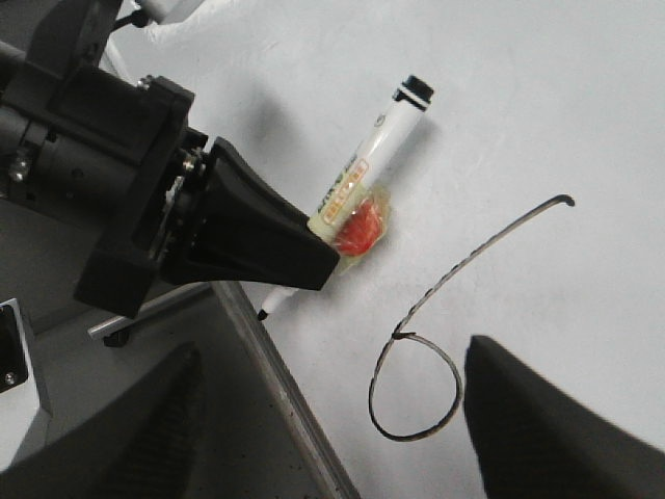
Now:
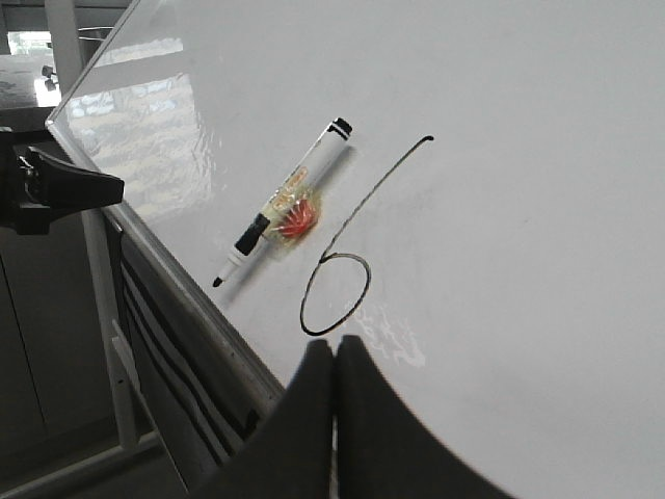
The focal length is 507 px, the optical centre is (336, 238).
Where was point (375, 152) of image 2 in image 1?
[476, 191]
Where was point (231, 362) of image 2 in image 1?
[290, 426]
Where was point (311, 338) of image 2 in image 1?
[384, 439]
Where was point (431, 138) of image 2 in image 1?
[570, 202]
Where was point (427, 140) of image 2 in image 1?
[563, 203]
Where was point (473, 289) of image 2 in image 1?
hidden
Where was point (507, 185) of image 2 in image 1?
out of view
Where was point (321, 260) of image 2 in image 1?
[394, 335]
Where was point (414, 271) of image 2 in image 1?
hidden
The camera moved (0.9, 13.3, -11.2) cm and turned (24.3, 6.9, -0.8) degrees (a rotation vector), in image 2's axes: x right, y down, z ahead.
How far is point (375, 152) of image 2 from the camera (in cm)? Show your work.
Same point in image 1: (476, 191)
Lens distortion: small
With the camera's turn undone = (476, 191) rotated by (-24.3, -6.9, 0.8) degrees = (416, 413)
Disparity in y = 413 - 152 = 261 px
Pixels from centre = 413 - 238 = 175 px
Depth = (focal length · move down - pixels from centre · move ahead) / disparity = (507 · 13.3 - 175 · (-11.2)) / 261 = (6743.1 - (-1960)) / 261 = 8703.1 / 261 = 33.3 cm
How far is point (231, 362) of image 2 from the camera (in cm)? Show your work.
Same point in image 1: (290, 426)
Lens distortion: small
With the camera's turn undone = (290, 426) rotated by (-24.3, -6.9, 0.8) degrees = (196, 747)
Disparity in y = 747 - 362 = 385 px
Pixels from centre = 747 - 238 = 509 px
Depth = (focal length · move down - pixels from centre · move ahead) / disparity = (507 · 13.3 - 509 · (-11.2)) / 385 = (6743.1 - (-5700.8)) / 385 = 12443.9 / 385 = 32.3 cm
